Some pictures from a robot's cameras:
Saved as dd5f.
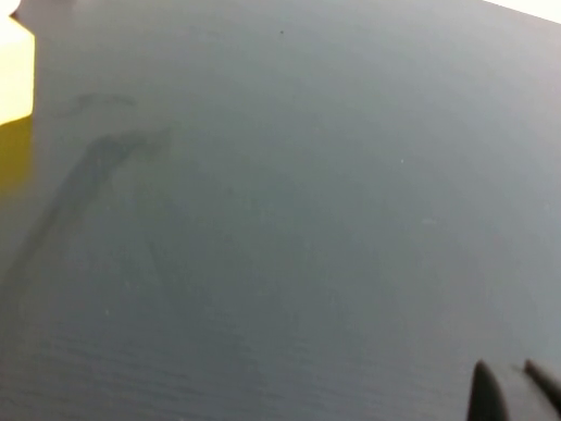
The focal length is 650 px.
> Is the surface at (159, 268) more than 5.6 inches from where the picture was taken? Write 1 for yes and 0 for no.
1
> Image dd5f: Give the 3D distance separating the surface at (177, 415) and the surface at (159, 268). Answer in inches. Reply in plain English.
Roughly 1.8 inches in a straight line.
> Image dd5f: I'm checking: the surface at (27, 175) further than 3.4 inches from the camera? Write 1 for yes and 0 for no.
1
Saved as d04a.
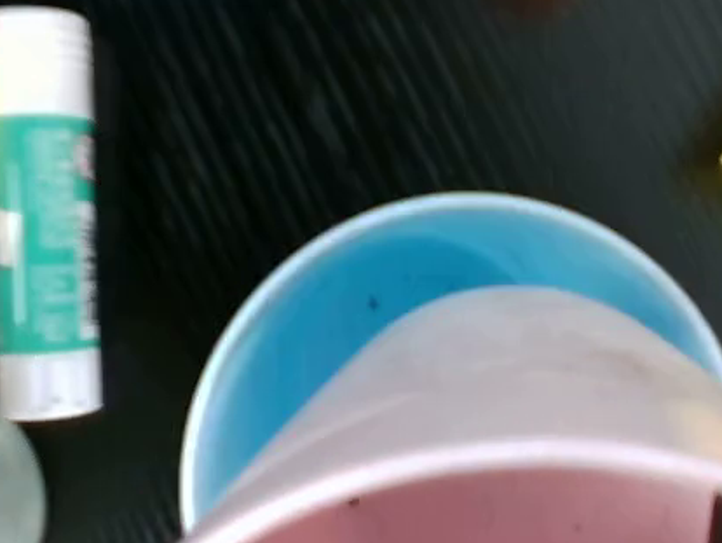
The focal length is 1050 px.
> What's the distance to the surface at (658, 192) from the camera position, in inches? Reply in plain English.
That's 8.9 inches.
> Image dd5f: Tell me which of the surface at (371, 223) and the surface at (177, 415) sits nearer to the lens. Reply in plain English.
The surface at (177, 415) is the nearer one.
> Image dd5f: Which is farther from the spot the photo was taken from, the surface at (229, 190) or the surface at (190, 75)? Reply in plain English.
The surface at (190, 75).
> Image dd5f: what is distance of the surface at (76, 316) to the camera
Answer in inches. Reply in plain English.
6.6 inches or so.
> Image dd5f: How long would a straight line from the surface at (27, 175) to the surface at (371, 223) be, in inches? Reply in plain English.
I get 4.5 inches.
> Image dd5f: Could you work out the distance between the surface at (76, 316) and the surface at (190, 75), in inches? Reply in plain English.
Straight line: 5.3 inches.
